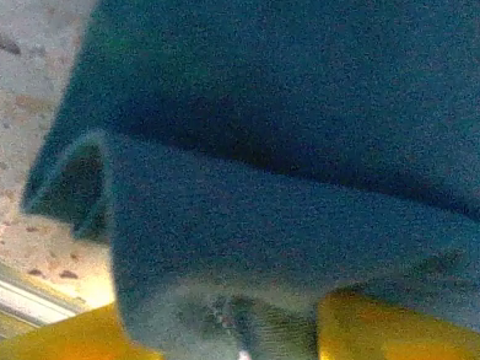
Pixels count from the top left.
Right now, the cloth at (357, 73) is 2.1 inches from the gripper tips.
